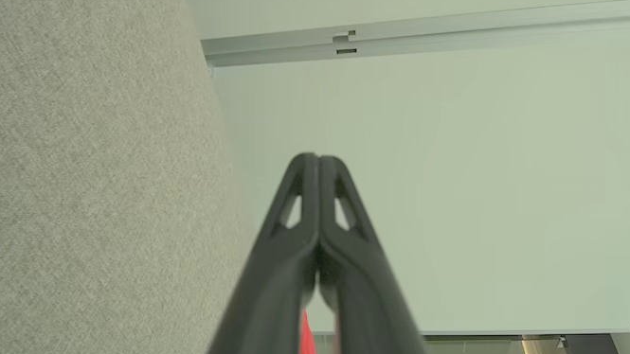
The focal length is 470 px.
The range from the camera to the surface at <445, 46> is 73.9 centimetres.
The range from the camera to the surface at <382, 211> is 102.1 centimetres.
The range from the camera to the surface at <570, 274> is 116.0 centimetres.
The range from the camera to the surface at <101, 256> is 23.9 centimetres.
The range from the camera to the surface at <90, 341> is 23.1 centimetres.
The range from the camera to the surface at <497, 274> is 117.6 centimetres.
